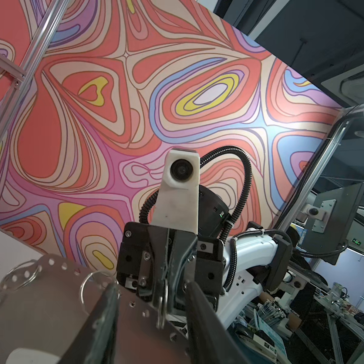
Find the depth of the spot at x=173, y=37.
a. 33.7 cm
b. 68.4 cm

b.

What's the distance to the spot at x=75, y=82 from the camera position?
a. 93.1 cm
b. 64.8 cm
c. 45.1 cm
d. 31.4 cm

b.

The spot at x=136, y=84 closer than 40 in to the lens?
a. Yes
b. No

a.

